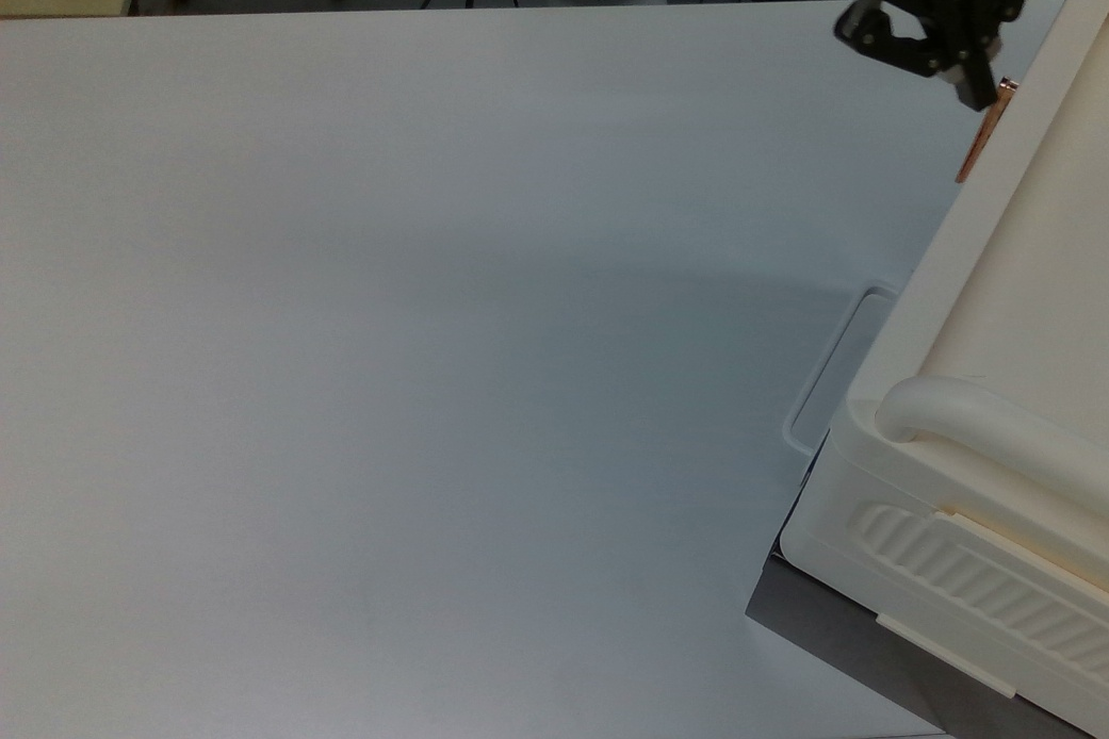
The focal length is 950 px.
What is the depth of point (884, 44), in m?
0.51
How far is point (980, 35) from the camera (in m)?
0.53
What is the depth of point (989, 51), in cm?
54.4
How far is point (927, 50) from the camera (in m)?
0.52
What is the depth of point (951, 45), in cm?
52.6
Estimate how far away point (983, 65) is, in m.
0.54
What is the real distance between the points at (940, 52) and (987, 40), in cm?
2.7
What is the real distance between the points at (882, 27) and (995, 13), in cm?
7.2
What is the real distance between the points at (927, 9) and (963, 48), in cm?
3.6
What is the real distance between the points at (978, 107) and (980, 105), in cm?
0.2
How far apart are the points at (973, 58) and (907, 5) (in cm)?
6.0
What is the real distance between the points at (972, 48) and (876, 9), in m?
0.07
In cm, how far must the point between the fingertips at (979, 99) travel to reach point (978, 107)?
1.3
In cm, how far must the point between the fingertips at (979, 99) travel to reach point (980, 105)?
1.4
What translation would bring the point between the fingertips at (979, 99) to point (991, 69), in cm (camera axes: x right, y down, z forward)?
-0.1, -1.1, -2.3
